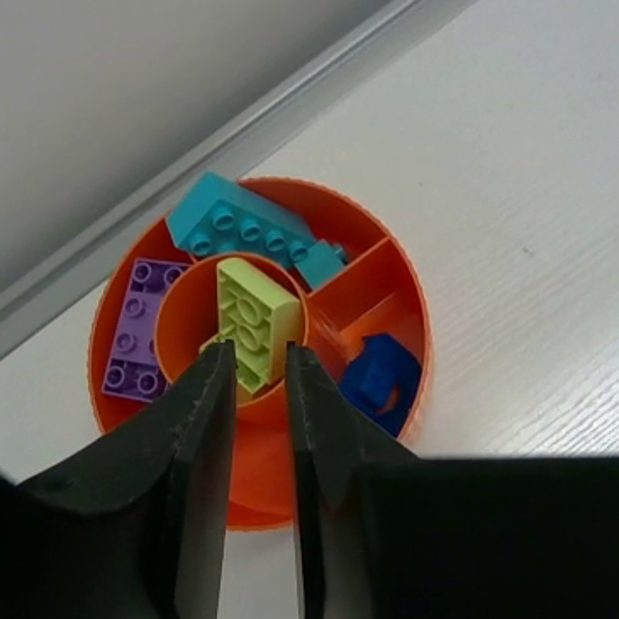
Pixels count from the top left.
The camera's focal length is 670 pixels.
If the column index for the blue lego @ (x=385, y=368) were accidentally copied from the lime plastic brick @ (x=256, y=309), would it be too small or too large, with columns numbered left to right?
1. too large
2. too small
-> 2
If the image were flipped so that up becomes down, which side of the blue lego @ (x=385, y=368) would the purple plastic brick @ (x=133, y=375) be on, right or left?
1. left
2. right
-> 1
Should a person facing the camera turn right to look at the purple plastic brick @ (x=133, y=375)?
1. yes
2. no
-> 1
